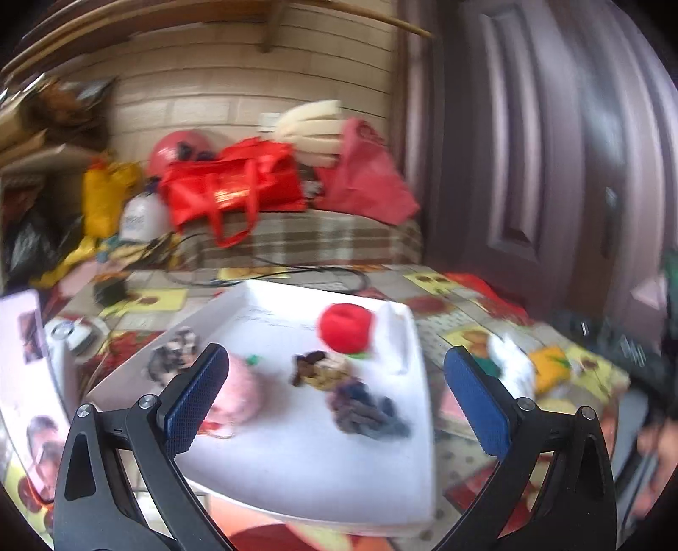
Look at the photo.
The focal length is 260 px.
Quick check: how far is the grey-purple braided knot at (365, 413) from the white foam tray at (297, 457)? about 2.5 in
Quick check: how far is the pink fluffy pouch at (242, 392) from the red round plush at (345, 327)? about 5.6 in
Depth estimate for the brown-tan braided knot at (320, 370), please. about 9.1 in
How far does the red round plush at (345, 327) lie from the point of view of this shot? about 11.2 in
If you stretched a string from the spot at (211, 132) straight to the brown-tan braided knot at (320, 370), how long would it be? about 33.8 in
